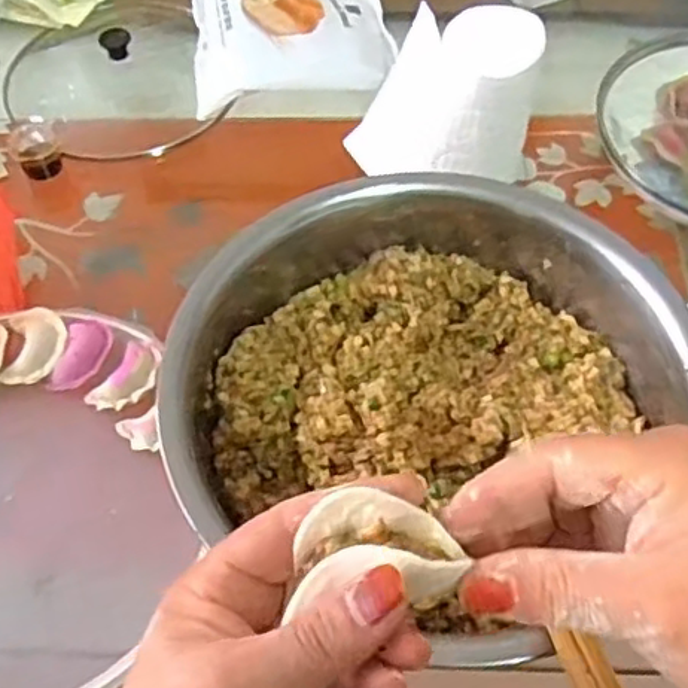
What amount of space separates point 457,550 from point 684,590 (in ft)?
0.223

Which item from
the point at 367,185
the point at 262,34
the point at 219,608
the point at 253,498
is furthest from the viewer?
the point at 262,34

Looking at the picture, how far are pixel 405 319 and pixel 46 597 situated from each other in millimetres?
262

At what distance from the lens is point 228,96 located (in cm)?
66.6

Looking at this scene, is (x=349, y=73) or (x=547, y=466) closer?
(x=547, y=466)

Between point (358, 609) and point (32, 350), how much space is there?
0.380 meters

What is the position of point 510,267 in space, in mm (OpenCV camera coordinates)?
(109, -50, 546)

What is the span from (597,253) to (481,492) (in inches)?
10.27

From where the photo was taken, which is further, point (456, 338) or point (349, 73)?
point (349, 73)

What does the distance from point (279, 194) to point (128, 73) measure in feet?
0.785

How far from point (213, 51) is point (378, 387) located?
353 millimetres

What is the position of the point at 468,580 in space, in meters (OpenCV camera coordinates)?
(0.037, 0.070, 0.252)

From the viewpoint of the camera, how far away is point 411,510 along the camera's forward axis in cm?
26.7

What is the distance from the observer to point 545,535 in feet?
0.980

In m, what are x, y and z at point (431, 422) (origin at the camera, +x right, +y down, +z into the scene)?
(0.048, 0.043, 0.463)

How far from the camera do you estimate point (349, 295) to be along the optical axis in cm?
52.0

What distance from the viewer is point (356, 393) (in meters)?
0.460

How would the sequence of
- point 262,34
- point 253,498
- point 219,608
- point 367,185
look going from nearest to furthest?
point 219,608 < point 253,498 < point 367,185 < point 262,34

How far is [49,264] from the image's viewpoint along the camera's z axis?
0.806 m

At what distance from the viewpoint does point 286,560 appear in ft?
0.899

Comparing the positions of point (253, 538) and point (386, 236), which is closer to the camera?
point (253, 538)

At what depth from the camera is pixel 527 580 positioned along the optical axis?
251mm

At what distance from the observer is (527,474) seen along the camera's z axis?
0.872 feet
